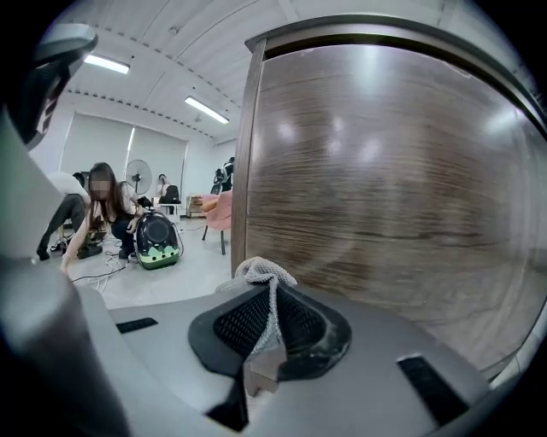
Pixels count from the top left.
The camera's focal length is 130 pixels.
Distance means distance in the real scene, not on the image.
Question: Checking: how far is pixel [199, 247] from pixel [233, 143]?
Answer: Approximately 3.76 m.

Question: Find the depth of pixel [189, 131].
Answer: Depth: 3.14 m.

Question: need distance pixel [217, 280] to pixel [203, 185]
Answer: 4.16 m or so.

